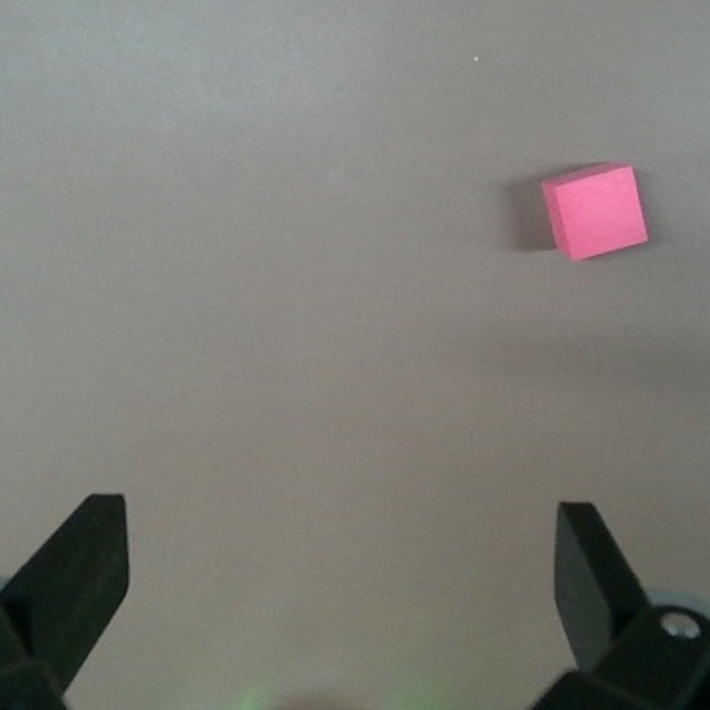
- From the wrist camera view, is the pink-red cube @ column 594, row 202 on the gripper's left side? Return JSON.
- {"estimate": false}
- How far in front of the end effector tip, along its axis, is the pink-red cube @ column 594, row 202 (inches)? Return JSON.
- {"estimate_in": 15.5}
